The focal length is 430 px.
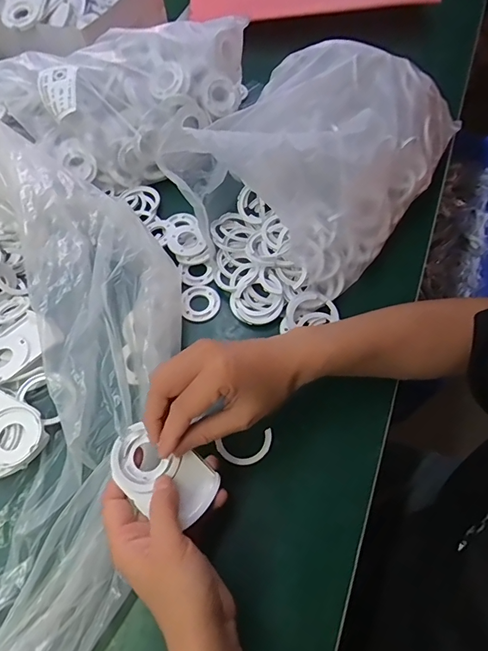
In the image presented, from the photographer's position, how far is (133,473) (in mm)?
328

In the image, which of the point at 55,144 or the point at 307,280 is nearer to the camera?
the point at 307,280

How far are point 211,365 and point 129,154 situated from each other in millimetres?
333

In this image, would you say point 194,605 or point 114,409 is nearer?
point 194,605

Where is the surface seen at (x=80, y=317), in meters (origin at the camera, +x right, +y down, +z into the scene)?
(-0.157, -0.008, 0.412)

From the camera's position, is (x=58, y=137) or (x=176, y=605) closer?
(x=176, y=605)

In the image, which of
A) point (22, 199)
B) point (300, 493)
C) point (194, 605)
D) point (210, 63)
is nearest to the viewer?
point (194, 605)

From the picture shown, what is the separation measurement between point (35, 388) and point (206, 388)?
0.228 meters

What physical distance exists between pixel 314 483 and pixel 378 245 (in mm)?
257

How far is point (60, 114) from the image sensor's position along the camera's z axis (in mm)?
499

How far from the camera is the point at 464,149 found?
86.6 centimetres

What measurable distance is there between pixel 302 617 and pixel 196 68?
21.85 inches

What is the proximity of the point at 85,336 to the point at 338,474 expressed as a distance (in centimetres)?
26.3

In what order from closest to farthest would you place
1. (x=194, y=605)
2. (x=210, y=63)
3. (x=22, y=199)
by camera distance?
(x=194, y=605), (x=22, y=199), (x=210, y=63)

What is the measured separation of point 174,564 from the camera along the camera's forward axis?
27.8 centimetres

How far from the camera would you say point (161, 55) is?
0.498m

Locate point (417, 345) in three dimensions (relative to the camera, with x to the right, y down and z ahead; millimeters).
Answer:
(145, 17, 358)

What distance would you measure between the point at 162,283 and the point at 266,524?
0.787ft

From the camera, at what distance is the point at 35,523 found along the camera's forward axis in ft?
1.116

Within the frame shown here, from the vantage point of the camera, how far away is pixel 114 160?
1.706 ft

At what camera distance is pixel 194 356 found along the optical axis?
0.303 metres

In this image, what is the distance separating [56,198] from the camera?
44.0 centimetres

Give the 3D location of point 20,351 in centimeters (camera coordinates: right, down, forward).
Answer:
(-22.1, 2.6, 42.4)
